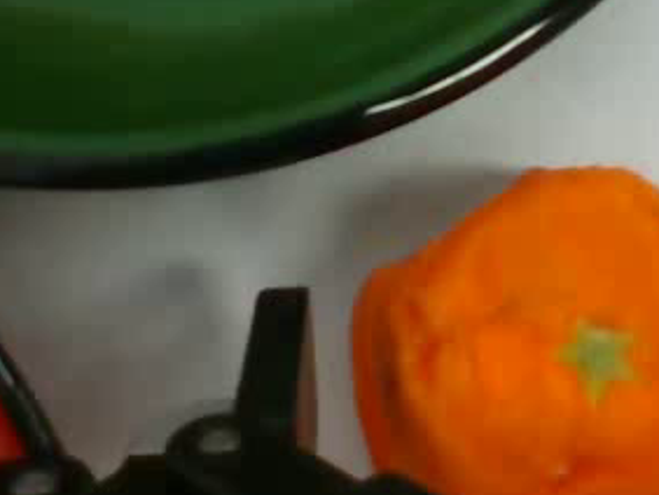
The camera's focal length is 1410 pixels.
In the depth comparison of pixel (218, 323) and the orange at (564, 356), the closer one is the orange at (564, 356).
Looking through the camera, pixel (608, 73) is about 23 cm away.
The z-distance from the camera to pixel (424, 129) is 23 cm.
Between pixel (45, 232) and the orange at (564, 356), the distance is 9 cm.
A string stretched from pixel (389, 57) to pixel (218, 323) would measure 5 cm.
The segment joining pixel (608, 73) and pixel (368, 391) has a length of 7 cm.
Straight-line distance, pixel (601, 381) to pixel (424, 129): 7 cm.
